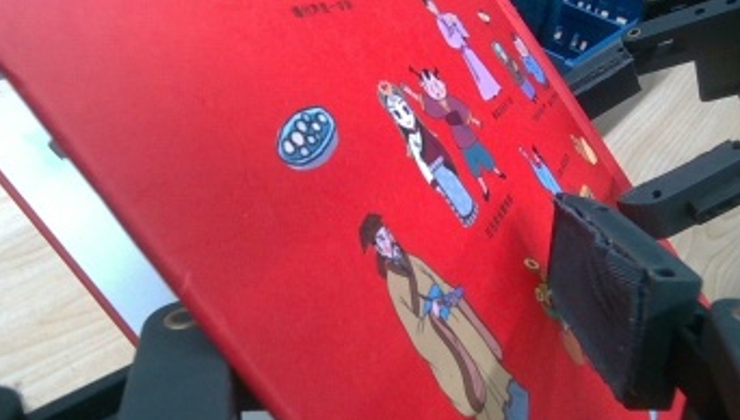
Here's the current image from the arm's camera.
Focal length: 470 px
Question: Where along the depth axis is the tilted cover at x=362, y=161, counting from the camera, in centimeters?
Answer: 8.3

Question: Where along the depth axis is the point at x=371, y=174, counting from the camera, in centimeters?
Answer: 8.3

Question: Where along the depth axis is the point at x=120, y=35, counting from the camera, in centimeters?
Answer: 6.4

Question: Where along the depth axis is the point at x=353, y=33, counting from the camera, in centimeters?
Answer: 9.5

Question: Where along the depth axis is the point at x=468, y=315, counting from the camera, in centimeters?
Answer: 8.5

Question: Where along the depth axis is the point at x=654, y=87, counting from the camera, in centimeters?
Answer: 44.3

